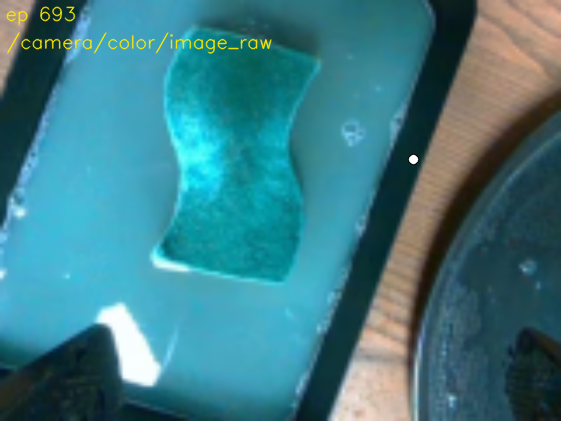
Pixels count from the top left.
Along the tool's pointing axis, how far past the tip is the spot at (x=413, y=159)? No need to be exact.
Estimated 166 mm.
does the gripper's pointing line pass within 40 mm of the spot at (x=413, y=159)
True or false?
False
